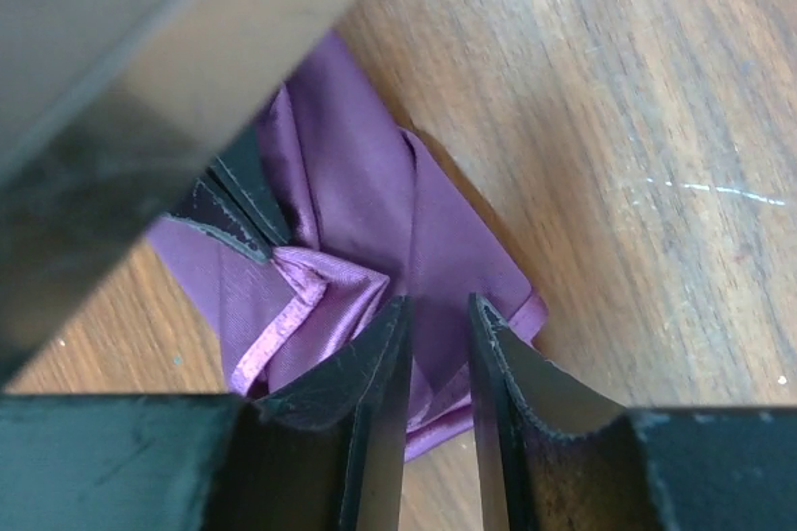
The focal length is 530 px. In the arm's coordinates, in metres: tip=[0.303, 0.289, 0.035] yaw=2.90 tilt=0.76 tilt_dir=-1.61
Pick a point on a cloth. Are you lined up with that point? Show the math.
Cloth: pixel (387, 228)
Going straight down, the gripper lands at: (444, 294)
Error right in the picture ≈ -0.019 m
Error up in the picture ≈ 0.019 m
Picture right, in the arm's axes = (cos(yaw), sin(yaw)) = (cos(2.90), sin(2.90)) = (-0.971, 0.239)
Picture up, in the arm's axes = (-sin(yaw), cos(yaw)) = (-0.239, -0.971)
Move = error right × picture right + error up × picture up = -0.019 × (-0.971, 0.239) + 0.019 × (-0.239, -0.971) = (0.014, -0.023) m
Goal = tip + move = (0.303, 0.289) + (0.014, -0.023) = (0.317, 0.266) m
Distance to move = √(0.014² + (-0.023)²) = 0.027 m
Lined up (within 0.02 m)? 0.027 ≥ 0.02, so no
